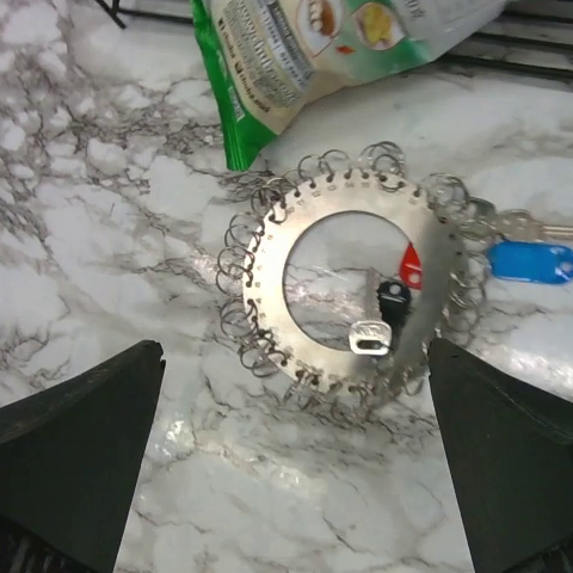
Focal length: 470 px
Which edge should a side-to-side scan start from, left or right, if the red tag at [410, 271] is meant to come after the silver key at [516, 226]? right
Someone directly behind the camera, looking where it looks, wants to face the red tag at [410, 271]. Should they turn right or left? right
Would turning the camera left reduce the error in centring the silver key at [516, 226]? no
